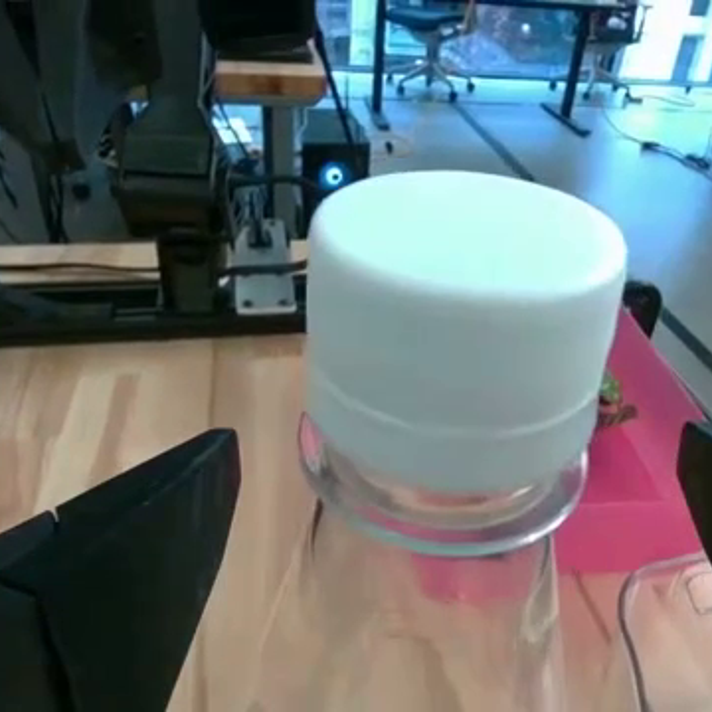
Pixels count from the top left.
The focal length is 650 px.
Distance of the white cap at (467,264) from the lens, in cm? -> 5.0 cm
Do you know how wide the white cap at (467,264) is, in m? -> 0.026 m
